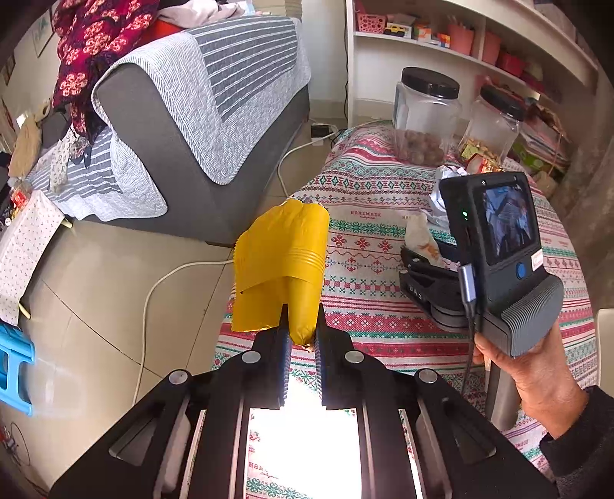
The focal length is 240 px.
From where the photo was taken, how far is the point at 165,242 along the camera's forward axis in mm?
652

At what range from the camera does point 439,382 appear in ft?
0.195

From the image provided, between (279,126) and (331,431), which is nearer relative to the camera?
(331,431)

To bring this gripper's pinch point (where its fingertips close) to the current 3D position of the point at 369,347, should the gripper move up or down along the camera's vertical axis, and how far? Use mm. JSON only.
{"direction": "down", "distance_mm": 56}

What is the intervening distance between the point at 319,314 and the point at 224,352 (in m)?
0.157

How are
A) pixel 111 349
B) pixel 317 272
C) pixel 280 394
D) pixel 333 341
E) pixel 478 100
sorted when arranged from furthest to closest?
pixel 111 349 → pixel 478 100 → pixel 317 272 → pixel 333 341 → pixel 280 394

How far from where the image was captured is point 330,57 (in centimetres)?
75.1

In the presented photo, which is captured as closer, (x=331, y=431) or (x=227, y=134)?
(x=331, y=431)

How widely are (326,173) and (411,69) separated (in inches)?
8.99

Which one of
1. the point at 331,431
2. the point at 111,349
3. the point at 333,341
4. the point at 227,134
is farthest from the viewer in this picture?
the point at 111,349

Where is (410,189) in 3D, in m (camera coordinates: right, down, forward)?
(0.162, -0.097, 0.323)

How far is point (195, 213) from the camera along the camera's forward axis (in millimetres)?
481

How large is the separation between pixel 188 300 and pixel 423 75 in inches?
26.58

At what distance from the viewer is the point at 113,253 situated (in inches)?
25.85

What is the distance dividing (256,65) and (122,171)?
1.250ft

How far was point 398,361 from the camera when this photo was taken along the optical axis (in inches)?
7.85

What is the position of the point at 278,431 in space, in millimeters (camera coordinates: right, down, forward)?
(-23, 162, 172)

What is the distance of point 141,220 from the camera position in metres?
0.580

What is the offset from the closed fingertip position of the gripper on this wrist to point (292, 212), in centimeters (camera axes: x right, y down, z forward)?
(-0.6, -5.9, 0.6)

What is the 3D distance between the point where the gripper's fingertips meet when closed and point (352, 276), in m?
0.136

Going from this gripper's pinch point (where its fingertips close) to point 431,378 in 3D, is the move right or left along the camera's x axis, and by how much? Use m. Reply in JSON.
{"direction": "right", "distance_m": 0.043}

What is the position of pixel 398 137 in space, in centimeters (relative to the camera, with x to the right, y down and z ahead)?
(15.9, -19.3, 33.8)

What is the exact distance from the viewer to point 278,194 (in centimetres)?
71.3

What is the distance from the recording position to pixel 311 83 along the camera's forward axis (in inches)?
34.13

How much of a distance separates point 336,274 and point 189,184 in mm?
326

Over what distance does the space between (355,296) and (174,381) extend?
20.5 centimetres
